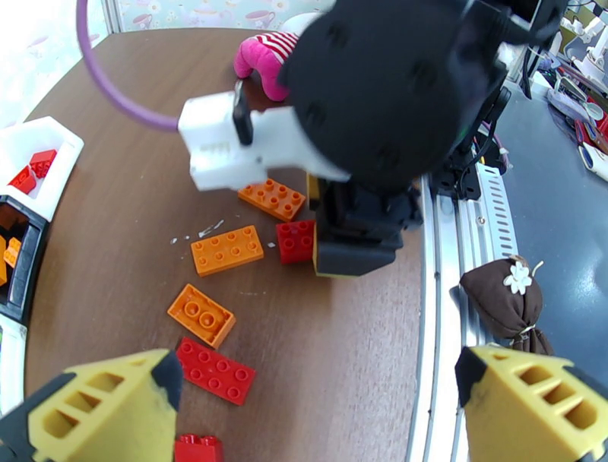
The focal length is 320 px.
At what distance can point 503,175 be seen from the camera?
1.266 ft

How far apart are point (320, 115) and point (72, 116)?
51.0 centimetres

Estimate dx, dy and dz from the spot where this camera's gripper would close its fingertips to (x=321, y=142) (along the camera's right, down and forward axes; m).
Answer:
(0.001, -0.075, 0.016)

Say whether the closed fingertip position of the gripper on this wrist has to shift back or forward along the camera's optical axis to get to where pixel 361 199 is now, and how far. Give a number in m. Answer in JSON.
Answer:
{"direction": "forward", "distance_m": 0.093}

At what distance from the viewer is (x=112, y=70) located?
0.463m

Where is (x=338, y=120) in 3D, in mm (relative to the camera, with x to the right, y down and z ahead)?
(9, -33, 100)

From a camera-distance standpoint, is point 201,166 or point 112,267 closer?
point 201,166

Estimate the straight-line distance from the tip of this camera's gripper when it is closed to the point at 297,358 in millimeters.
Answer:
170

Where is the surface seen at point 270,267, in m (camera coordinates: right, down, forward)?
(-0.036, 0.041, 0.290)

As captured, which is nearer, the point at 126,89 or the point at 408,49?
the point at 408,49

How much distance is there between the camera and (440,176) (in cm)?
35.6

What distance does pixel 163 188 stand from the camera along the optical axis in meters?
0.327

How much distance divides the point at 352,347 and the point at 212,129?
0.204m

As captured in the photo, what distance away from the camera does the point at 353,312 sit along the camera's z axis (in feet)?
0.896

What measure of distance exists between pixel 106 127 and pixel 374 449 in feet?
1.669

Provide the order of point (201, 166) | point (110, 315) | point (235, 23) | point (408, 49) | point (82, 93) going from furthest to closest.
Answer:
point (235, 23) → point (82, 93) → point (110, 315) → point (201, 166) → point (408, 49)

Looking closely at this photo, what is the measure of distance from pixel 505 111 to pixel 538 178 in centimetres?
16.5

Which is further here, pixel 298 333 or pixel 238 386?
pixel 298 333

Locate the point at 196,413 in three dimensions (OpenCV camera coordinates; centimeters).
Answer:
(-9.3, 15.7, 21.1)

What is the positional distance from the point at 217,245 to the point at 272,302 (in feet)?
0.238

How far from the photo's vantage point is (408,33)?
0.077 meters

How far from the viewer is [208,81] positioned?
0.441 metres

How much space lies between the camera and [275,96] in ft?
1.342

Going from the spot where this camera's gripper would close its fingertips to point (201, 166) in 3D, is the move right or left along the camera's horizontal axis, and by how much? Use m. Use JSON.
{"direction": "left", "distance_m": 0.063}

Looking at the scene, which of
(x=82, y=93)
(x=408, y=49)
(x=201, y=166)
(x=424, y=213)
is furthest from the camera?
(x=82, y=93)

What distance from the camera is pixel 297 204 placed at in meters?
0.318

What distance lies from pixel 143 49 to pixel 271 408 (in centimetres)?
65.3
